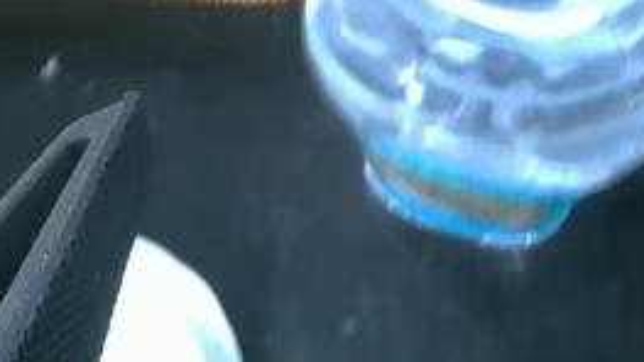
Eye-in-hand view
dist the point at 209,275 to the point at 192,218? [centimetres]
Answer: about 1.8 cm
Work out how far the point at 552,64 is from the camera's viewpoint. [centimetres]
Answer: about 10.1 cm
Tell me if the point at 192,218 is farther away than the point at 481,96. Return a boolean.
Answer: true
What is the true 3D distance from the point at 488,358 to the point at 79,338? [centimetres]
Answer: about 14.6 cm
